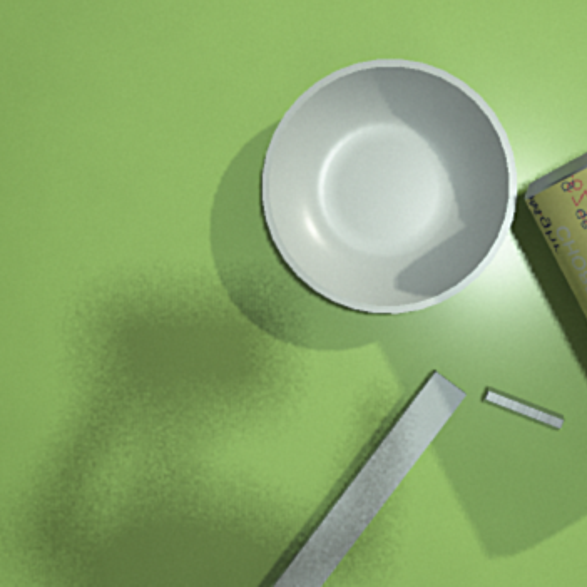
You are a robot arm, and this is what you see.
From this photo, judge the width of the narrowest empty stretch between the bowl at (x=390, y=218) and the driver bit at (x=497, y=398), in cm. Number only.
4.6
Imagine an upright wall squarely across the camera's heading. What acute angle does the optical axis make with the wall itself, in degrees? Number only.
6
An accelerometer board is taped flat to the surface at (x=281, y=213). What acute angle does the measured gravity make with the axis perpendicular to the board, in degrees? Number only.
49
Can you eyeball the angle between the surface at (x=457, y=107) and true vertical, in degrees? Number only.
44
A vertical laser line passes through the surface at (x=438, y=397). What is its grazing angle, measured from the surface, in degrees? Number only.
90
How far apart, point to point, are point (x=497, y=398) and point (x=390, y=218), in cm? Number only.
9.0
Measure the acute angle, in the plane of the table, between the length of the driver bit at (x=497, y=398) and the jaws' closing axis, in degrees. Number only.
21
